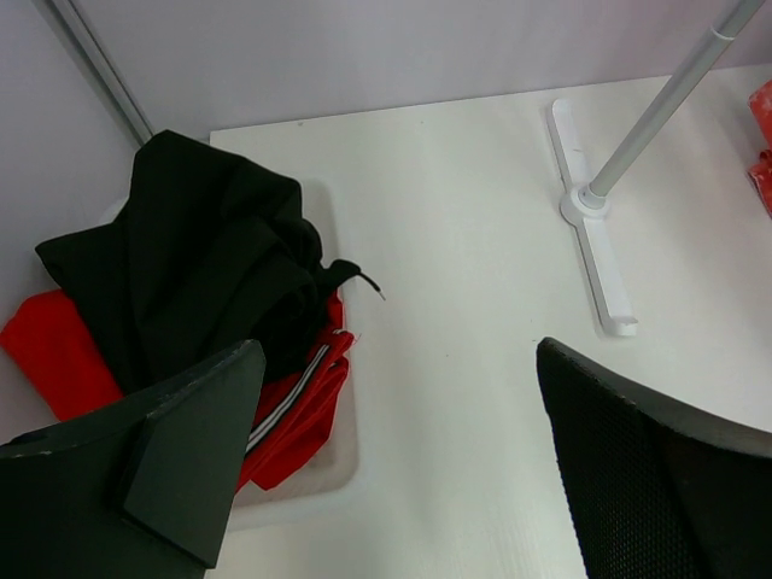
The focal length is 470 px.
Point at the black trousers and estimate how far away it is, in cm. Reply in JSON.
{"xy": [204, 261], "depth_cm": 37.3}
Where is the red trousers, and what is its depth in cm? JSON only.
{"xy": [62, 356], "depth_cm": 37.4}
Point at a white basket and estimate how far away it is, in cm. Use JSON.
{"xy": [328, 465], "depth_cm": 48.0}
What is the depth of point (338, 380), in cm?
41.3
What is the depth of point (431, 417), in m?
0.503
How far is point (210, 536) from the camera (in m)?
0.111
